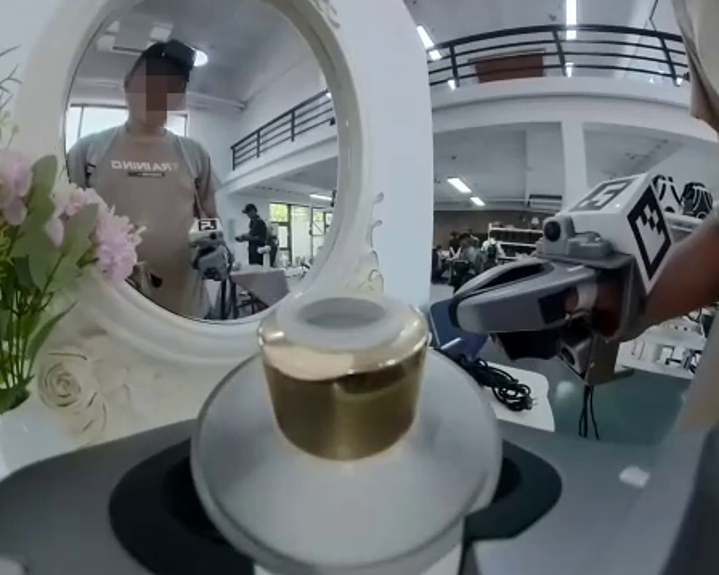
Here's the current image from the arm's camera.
Prompt: I'd like the distance from the camera to pixel (117, 299). No need to be exact.
Response: I'd estimate 0.17 m.

Prompt: Depth to pixel (167, 373), please. No need to be exact.
Response: Estimated at 0.22 m.

Prompt: distance from camera to pixel (345, 203)? No need to be exact.
Response: It's 0.46 m away.

Prompt: Along the viewing direction, how far away is pixel (148, 358)? No need to be exact.
Response: I'd estimate 0.20 m.

